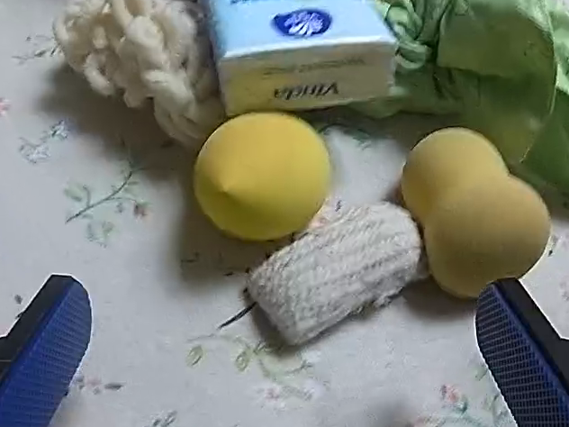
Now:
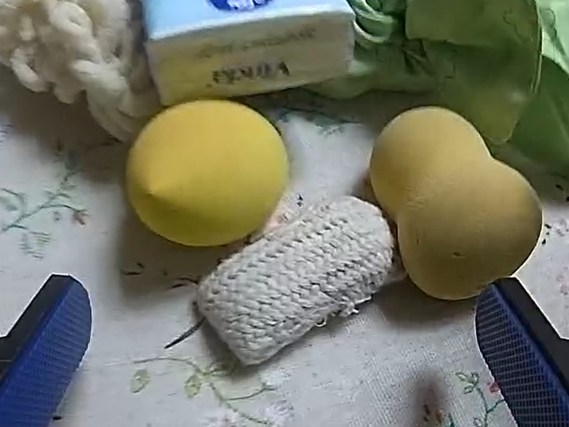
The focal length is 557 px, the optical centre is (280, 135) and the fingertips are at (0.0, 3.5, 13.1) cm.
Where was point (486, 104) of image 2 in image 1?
[506, 128]
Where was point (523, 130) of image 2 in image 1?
[537, 152]
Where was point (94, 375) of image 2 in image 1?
[152, 349]
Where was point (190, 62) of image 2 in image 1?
[255, 79]
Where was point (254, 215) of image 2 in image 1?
[302, 215]
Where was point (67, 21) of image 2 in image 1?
[142, 34]
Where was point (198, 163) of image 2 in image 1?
[260, 167]
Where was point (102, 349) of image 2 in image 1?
[160, 327]
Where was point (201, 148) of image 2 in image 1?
[262, 154]
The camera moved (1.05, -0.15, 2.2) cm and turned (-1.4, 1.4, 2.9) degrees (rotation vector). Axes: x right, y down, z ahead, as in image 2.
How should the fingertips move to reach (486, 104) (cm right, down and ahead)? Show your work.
Match in image 1: (506, 128)
Lens distortion: too large to triangulate
Depth: about 16.4 cm
Right of the camera: about 6.4 cm
Down from the camera: about -1.0 cm
Offset = (right, down, depth) - fingertips = (6.4, -1.0, 16.4) - (0.0, 3.5, 13.1) = (6.4, -4.5, 3.3) cm
Would closing now pinch that exact spot? no
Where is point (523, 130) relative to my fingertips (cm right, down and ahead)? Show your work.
Match in image 1: (537, 152)
Lens distortion: too large to triangulate
Depth: about 16.7 cm
Right of the camera: about 7.8 cm
Down from the camera: about -0.2 cm
Offset = (right, down, depth) - fingertips = (7.8, -0.2, 16.7) - (0.0, 3.5, 13.1) = (7.8, -3.7, 3.6) cm
Would closing now pinch that exact spot? no
